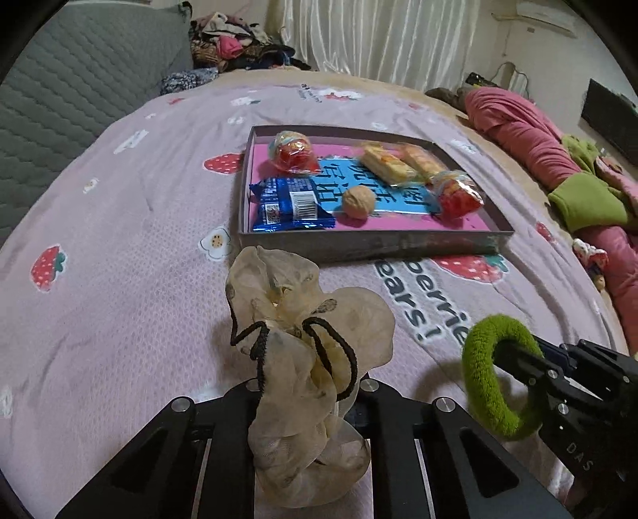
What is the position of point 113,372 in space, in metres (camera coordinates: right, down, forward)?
(-0.131, 0.064, 0.110)

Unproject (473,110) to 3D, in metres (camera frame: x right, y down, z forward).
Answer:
(0.620, -0.640, 0.657)

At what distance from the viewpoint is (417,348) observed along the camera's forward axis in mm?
154

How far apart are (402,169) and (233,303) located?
25.3 centimetres

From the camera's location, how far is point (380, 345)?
95mm

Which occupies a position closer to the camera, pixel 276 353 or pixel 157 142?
pixel 276 353

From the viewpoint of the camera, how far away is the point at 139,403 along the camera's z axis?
10.4 centimetres

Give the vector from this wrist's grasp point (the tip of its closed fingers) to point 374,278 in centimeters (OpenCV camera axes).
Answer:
(4.8, -3.1, 6.5)

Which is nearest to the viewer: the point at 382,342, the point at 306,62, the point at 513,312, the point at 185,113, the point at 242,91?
the point at 382,342

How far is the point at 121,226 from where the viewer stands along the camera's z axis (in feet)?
0.617

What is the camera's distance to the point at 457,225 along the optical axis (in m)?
0.251

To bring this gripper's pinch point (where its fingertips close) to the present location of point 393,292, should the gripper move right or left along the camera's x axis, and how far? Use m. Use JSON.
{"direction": "right", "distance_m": 0.062}

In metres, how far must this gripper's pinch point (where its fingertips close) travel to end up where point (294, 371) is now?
0.053

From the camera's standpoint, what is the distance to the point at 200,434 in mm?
62

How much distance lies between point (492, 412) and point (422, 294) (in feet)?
0.386

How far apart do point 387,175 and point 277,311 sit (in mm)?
242

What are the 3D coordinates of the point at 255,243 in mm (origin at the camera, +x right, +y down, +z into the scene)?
(-44, -22, 175)

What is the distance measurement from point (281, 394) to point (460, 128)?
36.33 inches

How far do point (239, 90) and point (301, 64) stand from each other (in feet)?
4.878

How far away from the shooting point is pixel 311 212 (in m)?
0.204

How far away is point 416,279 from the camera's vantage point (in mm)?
199

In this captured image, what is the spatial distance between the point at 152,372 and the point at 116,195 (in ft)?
0.758

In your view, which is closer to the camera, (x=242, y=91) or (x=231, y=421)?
(x=231, y=421)

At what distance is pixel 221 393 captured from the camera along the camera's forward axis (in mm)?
121

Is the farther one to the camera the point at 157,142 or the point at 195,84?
the point at 195,84

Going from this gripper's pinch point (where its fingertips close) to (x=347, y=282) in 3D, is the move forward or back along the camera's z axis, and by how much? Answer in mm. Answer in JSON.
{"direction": "forward", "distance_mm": 60}

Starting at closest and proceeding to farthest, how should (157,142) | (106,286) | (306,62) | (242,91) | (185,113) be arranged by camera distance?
(106,286) → (157,142) → (185,113) → (242,91) → (306,62)
